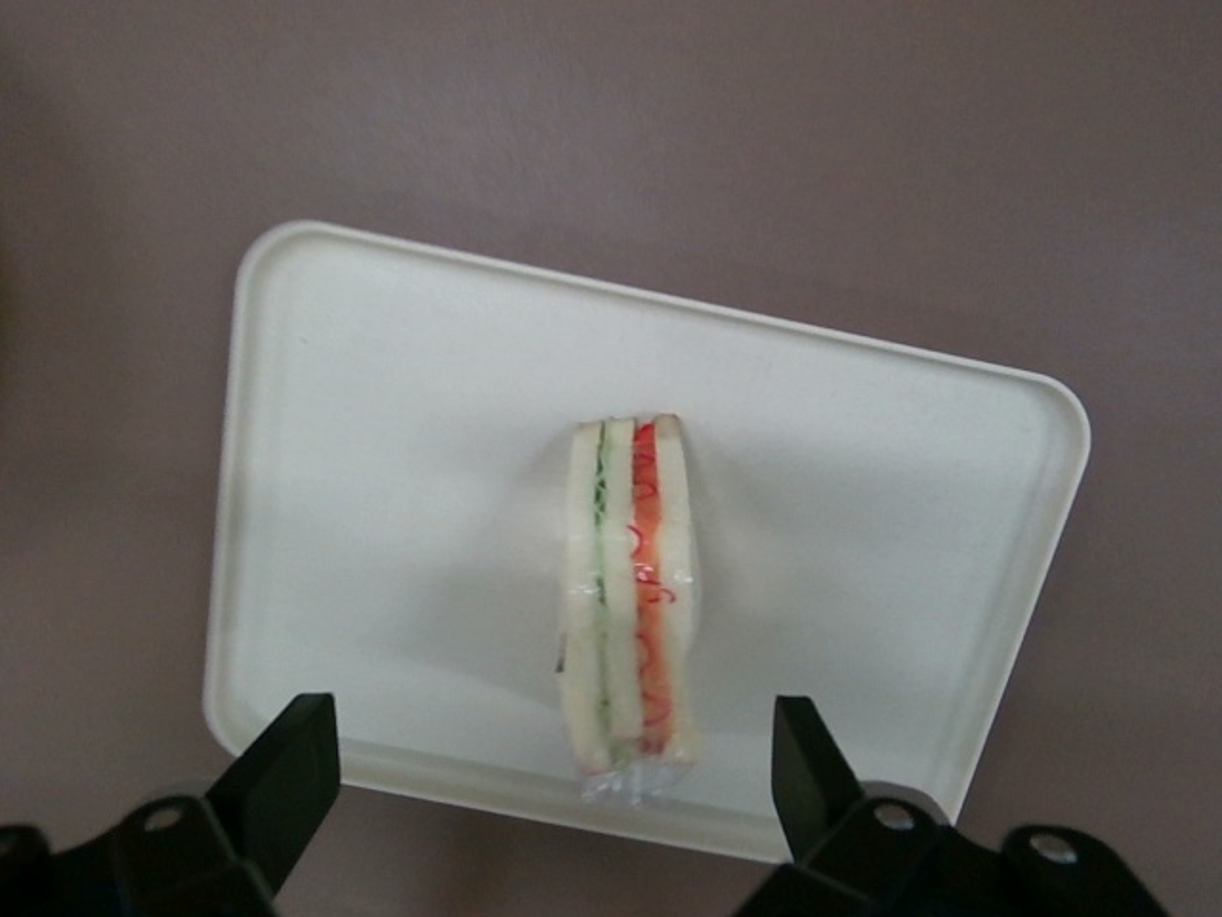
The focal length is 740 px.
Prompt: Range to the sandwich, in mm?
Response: 274 millimeters

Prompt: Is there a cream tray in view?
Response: yes

